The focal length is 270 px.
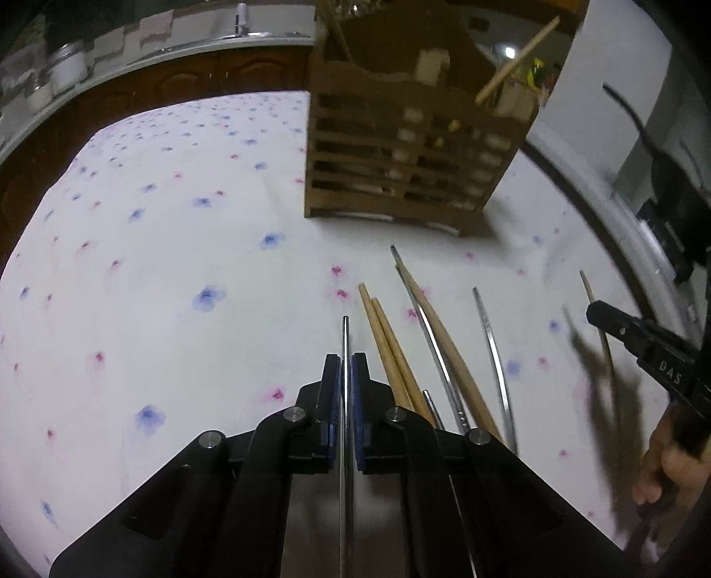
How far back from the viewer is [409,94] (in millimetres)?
120

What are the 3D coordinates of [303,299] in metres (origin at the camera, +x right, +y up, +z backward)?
(-0.023, -0.004, -0.161)

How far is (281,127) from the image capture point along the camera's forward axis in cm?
28.1

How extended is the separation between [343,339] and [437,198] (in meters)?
0.125

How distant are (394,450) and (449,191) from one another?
0.587 feet

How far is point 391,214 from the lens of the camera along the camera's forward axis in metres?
0.201

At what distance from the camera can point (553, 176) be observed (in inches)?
14.93

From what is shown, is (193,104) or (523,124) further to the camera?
(193,104)

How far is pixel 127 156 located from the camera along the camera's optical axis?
22.5cm

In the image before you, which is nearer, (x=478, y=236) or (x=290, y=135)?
(x=478, y=236)

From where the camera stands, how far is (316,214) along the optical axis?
0.201 meters

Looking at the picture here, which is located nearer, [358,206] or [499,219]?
[358,206]

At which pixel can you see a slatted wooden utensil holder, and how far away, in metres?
[408, 151], 0.155 metres

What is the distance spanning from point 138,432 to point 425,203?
239 mm

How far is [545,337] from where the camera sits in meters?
0.173

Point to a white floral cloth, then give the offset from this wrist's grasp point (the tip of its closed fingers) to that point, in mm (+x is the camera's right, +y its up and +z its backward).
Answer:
(155, 266), offset (-126, 52, -24)

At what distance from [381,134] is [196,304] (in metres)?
0.150

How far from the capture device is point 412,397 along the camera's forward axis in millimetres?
138

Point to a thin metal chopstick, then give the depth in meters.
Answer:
(345, 338), 0.149 meters

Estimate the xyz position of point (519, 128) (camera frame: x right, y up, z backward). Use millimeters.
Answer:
(116, 107, -128)

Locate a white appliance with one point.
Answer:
(621, 89)
